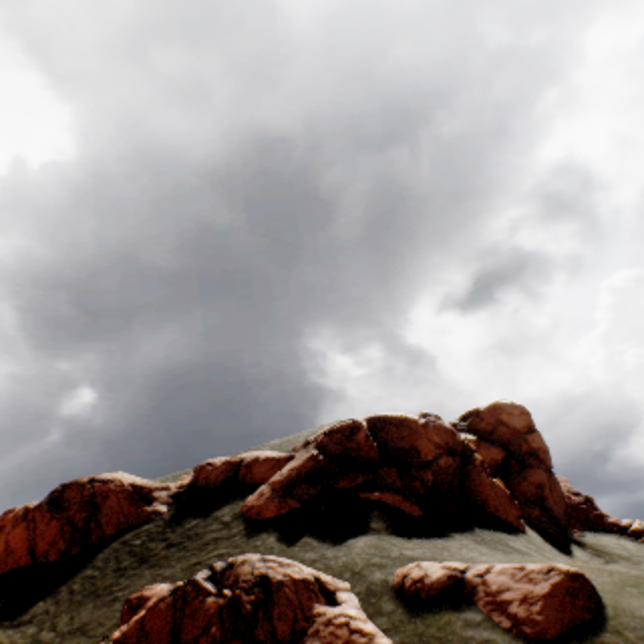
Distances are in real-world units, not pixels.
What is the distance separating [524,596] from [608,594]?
278cm

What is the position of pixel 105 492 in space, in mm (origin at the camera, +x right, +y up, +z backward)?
(-9373, -7708, -27633)

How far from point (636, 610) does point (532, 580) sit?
2.37 m

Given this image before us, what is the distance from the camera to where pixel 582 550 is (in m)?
27.9

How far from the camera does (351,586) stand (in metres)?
17.5

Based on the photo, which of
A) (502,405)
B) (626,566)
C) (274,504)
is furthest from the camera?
(502,405)

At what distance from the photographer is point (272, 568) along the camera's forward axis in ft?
56.1

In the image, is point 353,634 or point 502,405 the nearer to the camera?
point 353,634

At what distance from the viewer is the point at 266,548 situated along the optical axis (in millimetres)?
20946

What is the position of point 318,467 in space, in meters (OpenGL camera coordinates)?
(-0.11, -6.00, -24.91)

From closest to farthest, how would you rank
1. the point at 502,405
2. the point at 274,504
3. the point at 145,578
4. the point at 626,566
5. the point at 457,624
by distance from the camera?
the point at 457,624
the point at 145,578
the point at 274,504
the point at 626,566
the point at 502,405

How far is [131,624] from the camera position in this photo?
1687 centimetres

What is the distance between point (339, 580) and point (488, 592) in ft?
13.7

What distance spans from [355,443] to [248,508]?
5.05 metres

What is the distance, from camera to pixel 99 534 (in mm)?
26368

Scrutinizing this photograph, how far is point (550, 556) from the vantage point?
2349cm

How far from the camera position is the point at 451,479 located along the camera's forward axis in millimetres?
26311

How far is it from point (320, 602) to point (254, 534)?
20.0ft

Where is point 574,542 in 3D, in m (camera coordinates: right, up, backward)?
(12.09, -10.90, -30.18)

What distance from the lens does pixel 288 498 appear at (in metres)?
23.7

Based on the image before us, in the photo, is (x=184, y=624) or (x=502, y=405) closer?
(x=184, y=624)

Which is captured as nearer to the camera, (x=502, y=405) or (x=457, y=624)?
(x=457, y=624)

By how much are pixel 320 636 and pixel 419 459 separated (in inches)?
458
